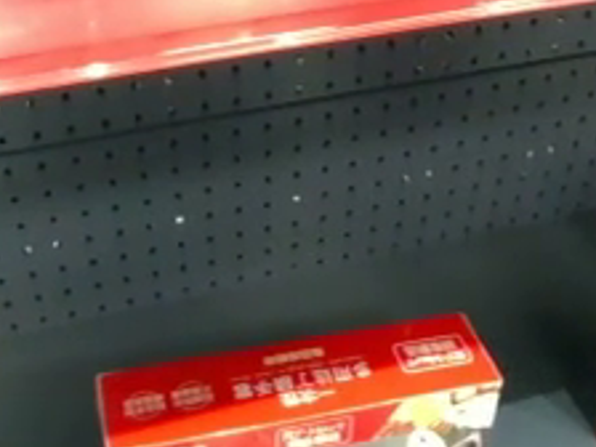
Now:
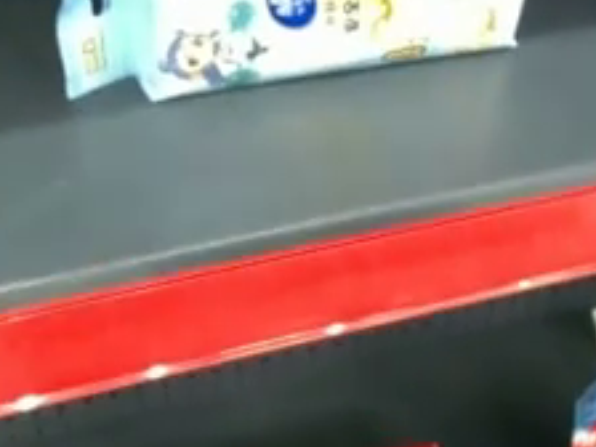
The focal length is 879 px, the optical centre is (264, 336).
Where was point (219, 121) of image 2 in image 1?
out of view
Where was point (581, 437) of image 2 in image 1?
out of view
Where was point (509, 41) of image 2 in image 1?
out of view
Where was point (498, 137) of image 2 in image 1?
out of view
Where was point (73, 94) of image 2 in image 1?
out of view
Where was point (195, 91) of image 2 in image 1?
out of view
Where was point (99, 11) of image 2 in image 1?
out of view
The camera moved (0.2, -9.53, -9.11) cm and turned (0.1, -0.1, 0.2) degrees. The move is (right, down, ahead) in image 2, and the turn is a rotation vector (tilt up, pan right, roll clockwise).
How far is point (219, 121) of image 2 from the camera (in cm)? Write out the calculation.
Same point in image 1: out of view, so can't triangulate
Estimated depth ≈ 43.1 cm
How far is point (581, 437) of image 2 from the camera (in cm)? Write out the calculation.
Same point in image 1: out of view, so can't triangulate
Estimated depth ≈ 65.3 cm
